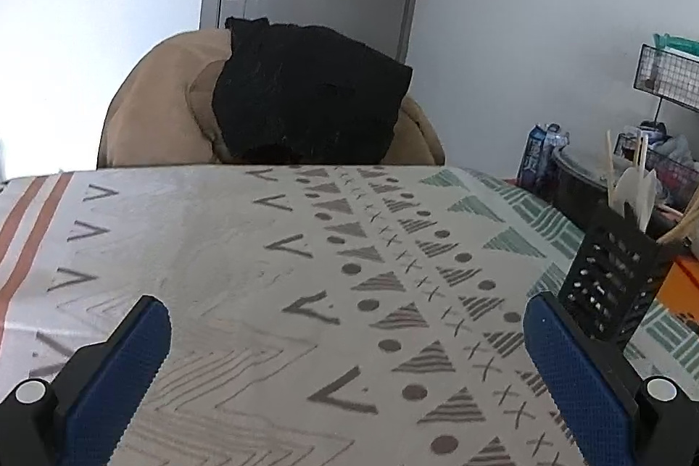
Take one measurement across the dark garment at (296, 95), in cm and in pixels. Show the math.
Real size: about 27.8 cm
Edge pixels: (215, 86), (398, 108)
Size in the image = sqrt((398 - 215)^2 + (108 - 86)^2) = 184 px
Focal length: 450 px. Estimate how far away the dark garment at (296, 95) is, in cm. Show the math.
Distance = focal length * real size / size in the image = 450 * 27.8 / 184 = 68.0 cm
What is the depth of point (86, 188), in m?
0.45
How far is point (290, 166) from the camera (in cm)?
59.4
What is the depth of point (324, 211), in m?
0.49
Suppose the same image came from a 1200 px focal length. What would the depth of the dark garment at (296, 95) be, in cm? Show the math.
Distance = focal length * real size / size in the image = 1200 * 27.8 / 184 = 181.3 cm
